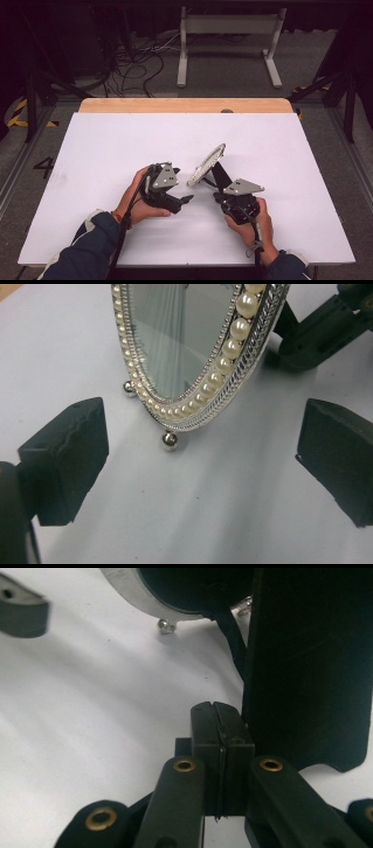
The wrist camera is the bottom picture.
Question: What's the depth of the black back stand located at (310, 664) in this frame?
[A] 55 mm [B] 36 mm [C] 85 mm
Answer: [C] 85 mm

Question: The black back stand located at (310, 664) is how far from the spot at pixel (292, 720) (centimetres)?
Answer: 2.0 cm.

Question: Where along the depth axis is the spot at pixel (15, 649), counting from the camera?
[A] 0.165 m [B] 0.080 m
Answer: [A] 0.165 m

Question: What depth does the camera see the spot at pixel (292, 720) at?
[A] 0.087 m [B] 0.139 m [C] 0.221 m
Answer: [A] 0.087 m

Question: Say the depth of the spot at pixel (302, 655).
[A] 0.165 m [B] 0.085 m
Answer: [B] 0.085 m

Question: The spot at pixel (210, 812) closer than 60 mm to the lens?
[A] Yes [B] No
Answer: [B] No

